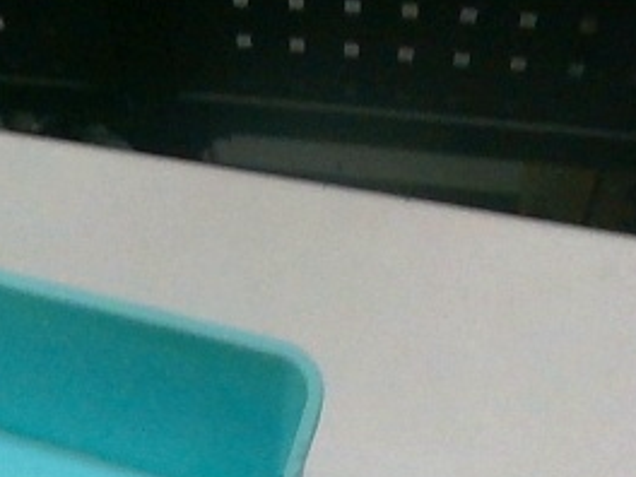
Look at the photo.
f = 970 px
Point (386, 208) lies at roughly 39.5 cm from the camera.
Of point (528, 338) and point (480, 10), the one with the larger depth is point (480, 10).
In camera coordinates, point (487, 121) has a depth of 71.7 cm.
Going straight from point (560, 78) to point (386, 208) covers 32.2 cm.
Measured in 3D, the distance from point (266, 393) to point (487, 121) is 50.1 cm.
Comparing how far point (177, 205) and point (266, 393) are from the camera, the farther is point (177, 205).
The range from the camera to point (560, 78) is 67.2 cm.
